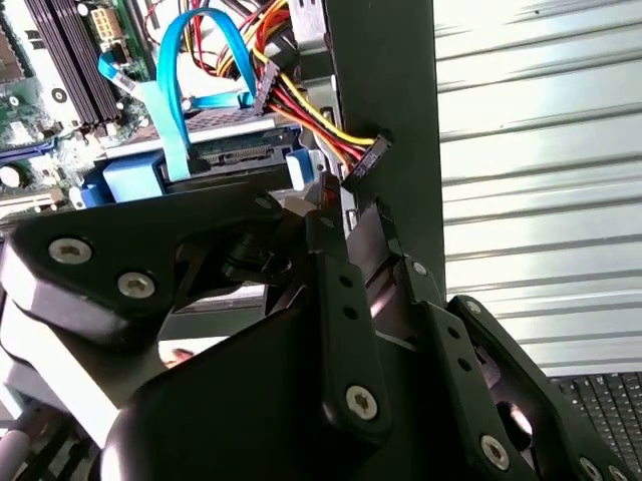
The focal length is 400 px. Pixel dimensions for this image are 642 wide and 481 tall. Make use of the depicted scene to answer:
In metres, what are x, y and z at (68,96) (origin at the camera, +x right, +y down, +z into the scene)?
(-0.199, -0.113, 0.312)

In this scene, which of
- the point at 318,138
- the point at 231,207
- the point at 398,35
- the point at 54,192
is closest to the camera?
the point at 231,207

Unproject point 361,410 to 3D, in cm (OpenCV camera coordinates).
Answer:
(0.7, 2.8, 6.5)

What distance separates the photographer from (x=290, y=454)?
0.061 metres

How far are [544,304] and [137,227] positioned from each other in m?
0.421

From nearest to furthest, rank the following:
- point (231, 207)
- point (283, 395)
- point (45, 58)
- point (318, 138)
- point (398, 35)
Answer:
point (283, 395), point (231, 207), point (398, 35), point (318, 138), point (45, 58)

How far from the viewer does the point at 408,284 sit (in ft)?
0.370

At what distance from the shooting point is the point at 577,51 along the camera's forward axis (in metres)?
0.283

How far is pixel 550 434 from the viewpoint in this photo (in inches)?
3.41

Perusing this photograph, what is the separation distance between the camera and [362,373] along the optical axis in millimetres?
71

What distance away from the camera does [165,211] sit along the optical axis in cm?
9.2

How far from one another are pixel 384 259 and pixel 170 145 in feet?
0.277

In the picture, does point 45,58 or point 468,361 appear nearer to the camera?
point 468,361

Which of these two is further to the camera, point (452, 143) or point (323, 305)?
point (452, 143)

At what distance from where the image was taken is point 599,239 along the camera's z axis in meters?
0.360

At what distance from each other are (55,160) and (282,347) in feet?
1.173

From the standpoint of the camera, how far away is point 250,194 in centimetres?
11.4

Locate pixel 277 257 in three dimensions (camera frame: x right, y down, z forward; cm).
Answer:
(-1.3, 0.5, 11.8)

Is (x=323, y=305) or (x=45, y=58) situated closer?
(x=323, y=305)

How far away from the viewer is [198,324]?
21.1 centimetres

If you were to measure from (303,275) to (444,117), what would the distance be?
262mm

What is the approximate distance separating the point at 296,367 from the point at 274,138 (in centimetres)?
12.9

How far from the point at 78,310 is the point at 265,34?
13.0 centimetres
